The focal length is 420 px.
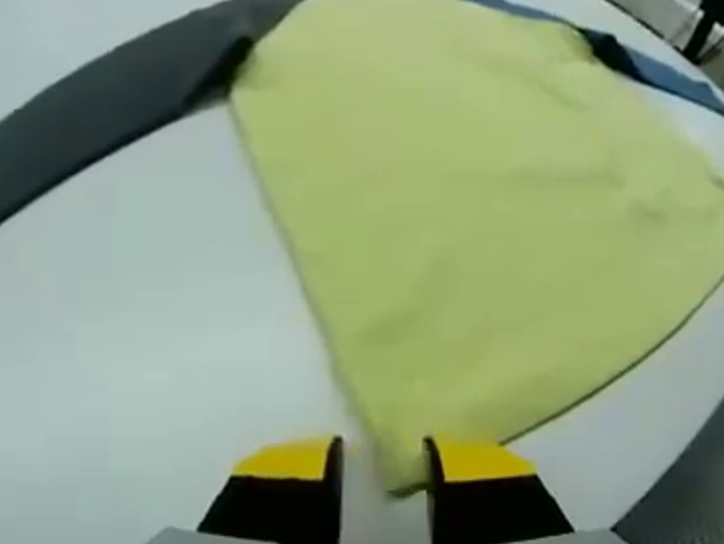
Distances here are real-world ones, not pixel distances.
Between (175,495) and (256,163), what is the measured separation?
0.475 feet

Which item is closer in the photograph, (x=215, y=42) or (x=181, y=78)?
(x=181, y=78)

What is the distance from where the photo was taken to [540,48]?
0.318m

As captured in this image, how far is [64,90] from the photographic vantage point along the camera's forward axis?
0.699ft

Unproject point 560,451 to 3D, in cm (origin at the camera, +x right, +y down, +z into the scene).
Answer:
(7.2, 6.7, 13.2)

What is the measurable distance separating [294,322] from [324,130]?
10.8 centimetres

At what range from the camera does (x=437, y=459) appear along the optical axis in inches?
3.87

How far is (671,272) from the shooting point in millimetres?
188

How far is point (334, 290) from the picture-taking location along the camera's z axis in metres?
0.157

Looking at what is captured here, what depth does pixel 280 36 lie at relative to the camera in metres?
0.263

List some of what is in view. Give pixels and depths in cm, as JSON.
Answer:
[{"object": "round white table", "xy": [46, 388], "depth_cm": 11.8}]

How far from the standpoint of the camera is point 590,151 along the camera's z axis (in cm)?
23.5

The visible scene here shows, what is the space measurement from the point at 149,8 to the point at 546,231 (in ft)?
1.235

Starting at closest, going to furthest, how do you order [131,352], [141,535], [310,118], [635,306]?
[141,535]
[131,352]
[635,306]
[310,118]

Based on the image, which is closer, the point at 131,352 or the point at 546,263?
the point at 131,352

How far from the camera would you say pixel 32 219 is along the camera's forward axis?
6.16 inches

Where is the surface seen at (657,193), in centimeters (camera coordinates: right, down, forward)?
(19.5, -5.1, 22.6)

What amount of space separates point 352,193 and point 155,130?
0.116 metres
